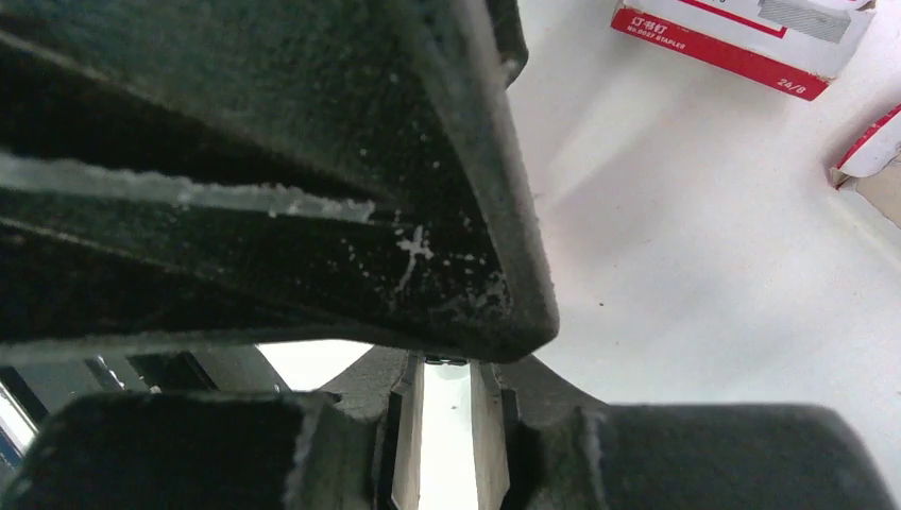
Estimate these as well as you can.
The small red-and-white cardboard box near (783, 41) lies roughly thirteen centimetres from the fingertips.
